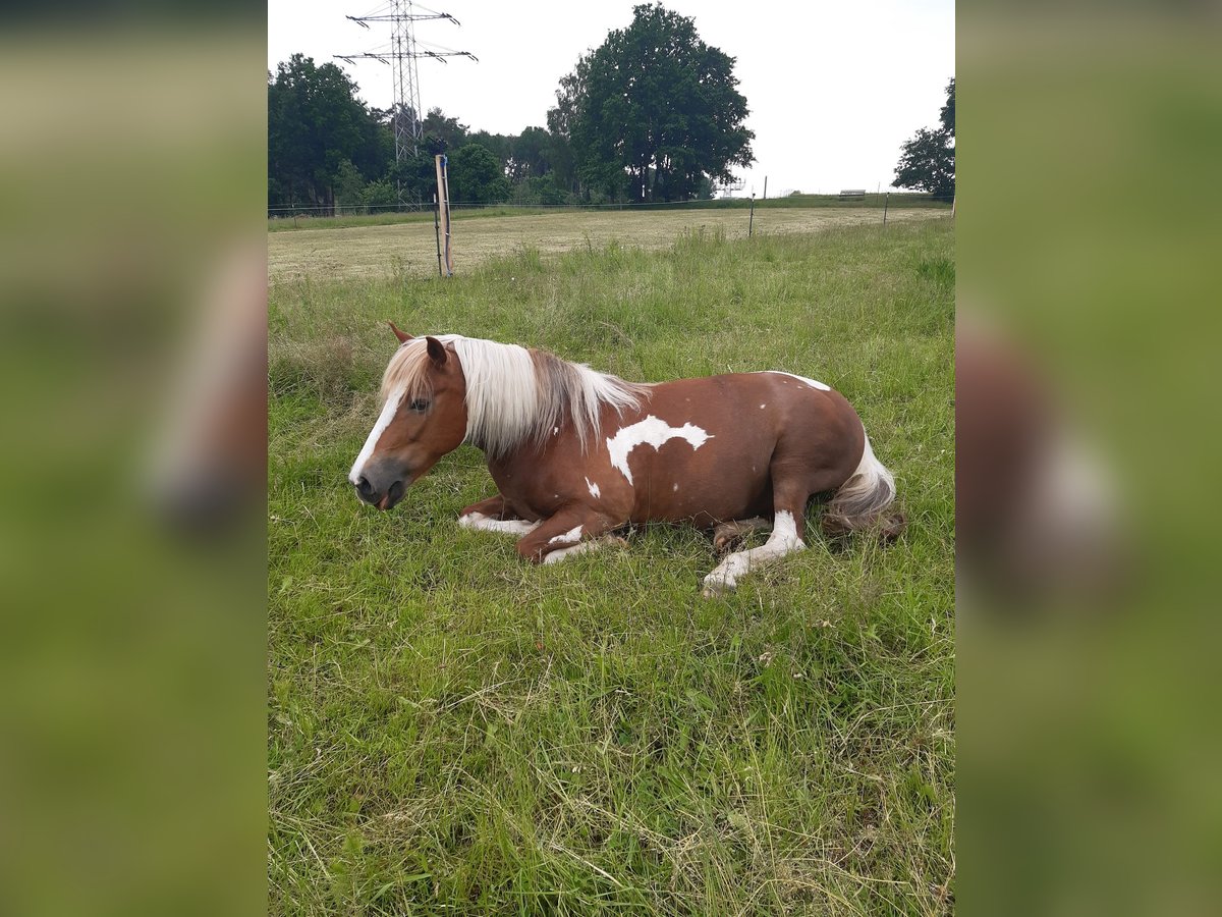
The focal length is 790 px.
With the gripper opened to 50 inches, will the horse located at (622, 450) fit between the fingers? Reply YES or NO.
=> YES
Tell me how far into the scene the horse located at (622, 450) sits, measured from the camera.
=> Looks like 109 inches.
